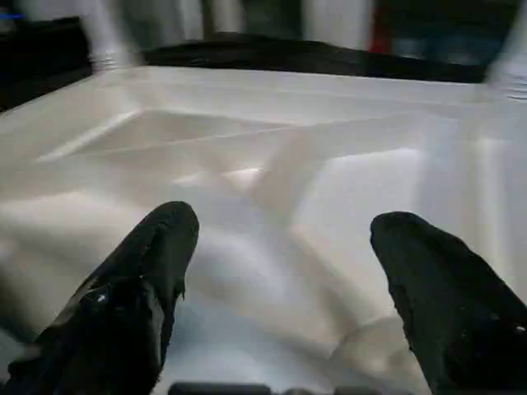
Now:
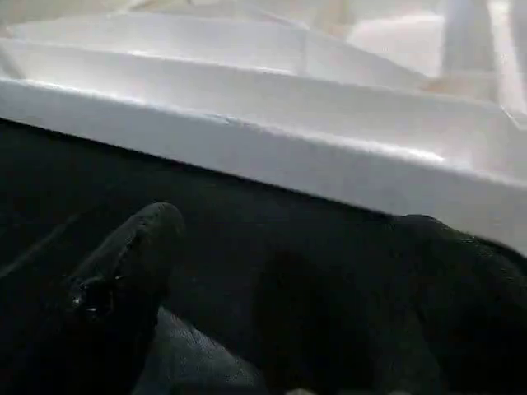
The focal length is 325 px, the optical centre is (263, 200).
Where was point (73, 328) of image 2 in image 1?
on the gripper
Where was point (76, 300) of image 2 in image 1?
on the gripper
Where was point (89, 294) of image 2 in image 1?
on the gripper
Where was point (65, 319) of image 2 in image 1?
on the gripper
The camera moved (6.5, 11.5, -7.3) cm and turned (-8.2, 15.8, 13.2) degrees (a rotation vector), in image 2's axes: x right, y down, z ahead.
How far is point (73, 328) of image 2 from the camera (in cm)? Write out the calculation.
Same point in image 1: it moves with the camera, so can't triangulate
Estimated depth ≈ 6.0 cm
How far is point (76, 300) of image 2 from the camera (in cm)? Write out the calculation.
Same point in image 1: it moves with the camera, so can't triangulate
Estimated depth ≈ 6.3 cm
